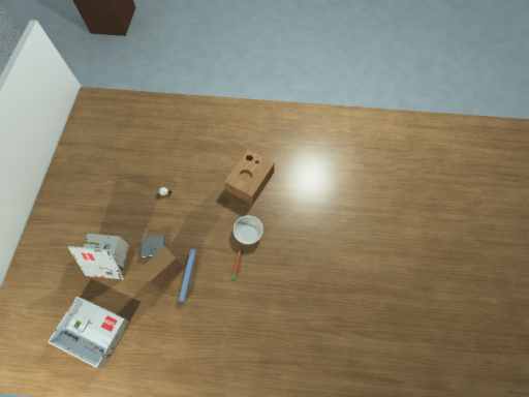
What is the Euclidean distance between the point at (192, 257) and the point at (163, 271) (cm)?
10.5
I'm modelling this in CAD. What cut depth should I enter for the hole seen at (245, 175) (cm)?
1.0
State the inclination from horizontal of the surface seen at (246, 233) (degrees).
1
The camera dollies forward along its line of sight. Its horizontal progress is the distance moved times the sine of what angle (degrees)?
25
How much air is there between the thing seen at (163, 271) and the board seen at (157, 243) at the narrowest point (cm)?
1.9
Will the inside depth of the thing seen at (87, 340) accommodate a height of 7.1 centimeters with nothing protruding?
No.
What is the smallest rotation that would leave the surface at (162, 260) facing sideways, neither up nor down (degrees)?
89
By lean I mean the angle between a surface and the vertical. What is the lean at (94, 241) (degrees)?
90
